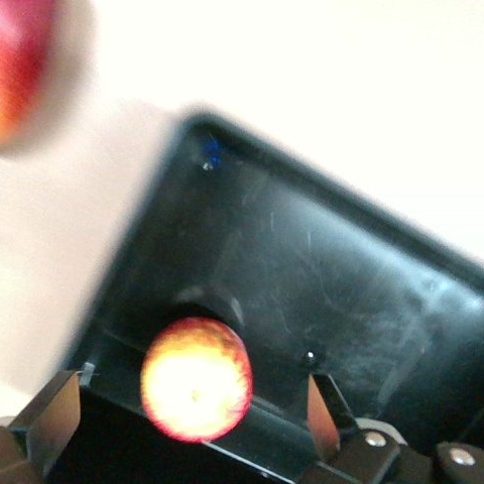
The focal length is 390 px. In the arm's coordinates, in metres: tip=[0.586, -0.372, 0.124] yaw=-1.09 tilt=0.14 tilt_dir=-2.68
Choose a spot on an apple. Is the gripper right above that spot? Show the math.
Apple: pixel (196, 373)
Spot straight below the gripper: (204, 292)
Error right in the picture ≈ -0.003 m
Error up in the picture ≈ -0.025 m
Picture right, in the arm's axes = (cos(yaw), sin(yaw)) = (cos(-1.09), sin(-1.09)) = (0.462, -0.887)
Picture up, in the arm's axes = (-sin(yaw), cos(yaw)) = (0.887, 0.462)
Move = error right × picture right + error up × picture up = -0.003 × (0.462, -0.887) + (-0.025) × (0.887, 0.462) = (-0.024, -0.009) m
Target = tip + move = (0.586, -0.372) + (-0.024, -0.009) = (0.562, -0.381) m
Length of the move = √((-0.024)² + (-0.009)²) = 0.026 m
Lined up (within 0.02 m)? 0.026 ≥ 0.02, so no
